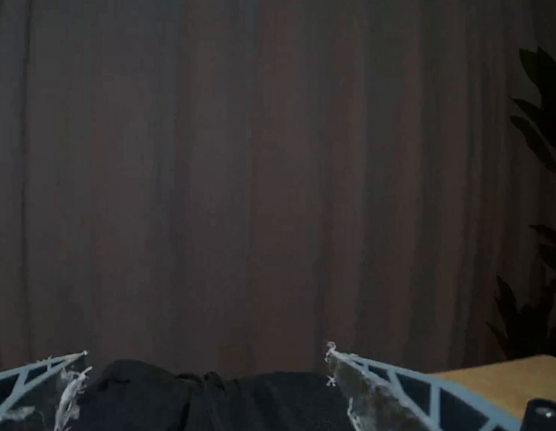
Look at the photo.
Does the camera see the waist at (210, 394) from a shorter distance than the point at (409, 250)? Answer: Yes.
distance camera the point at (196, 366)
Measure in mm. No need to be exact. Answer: 1082
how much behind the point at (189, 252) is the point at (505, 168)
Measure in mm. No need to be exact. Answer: 279
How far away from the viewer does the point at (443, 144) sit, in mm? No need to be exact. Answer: 1259
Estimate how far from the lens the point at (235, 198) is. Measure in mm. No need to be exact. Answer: 1105
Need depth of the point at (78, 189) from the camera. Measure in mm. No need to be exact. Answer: 954
